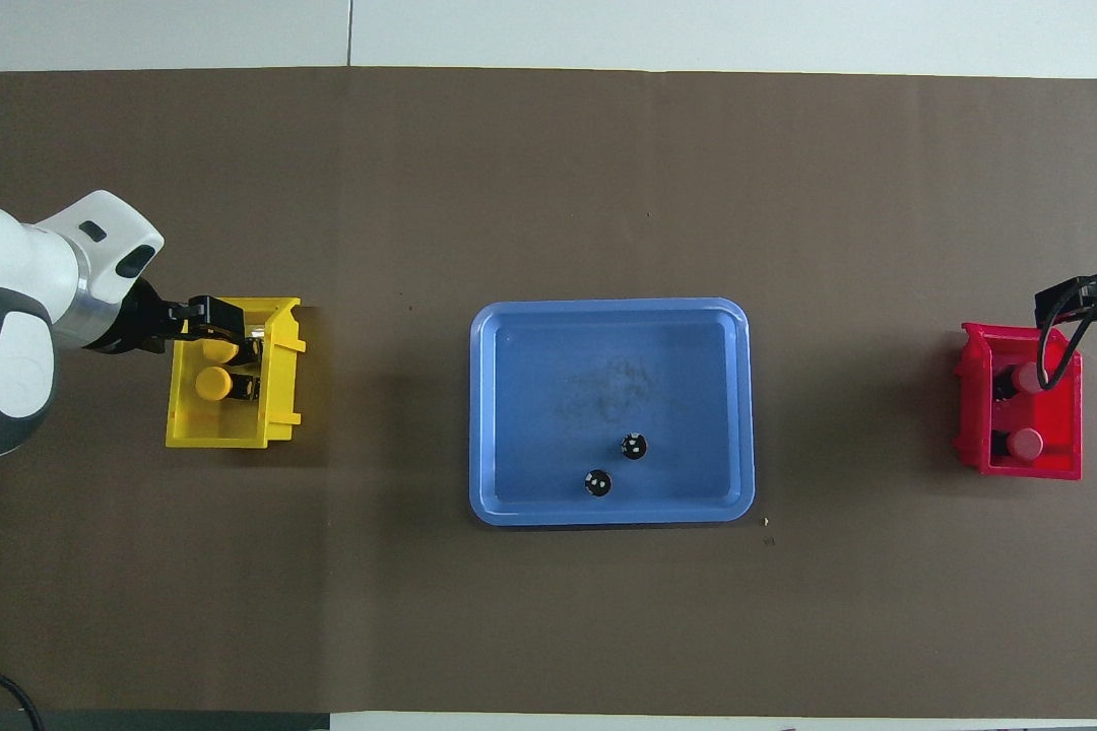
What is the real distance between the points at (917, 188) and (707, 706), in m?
0.683
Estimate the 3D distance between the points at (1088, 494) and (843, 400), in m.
0.314
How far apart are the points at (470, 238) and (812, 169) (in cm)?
44.1
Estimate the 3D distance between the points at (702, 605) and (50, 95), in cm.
106.3
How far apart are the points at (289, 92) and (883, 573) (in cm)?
95.3
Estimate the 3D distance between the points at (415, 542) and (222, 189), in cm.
51.0
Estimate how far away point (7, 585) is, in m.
0.826
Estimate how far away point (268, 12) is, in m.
0.916
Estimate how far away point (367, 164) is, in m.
0.884
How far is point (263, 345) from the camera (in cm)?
80.1
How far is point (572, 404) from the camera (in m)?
0.848
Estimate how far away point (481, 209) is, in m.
0.882
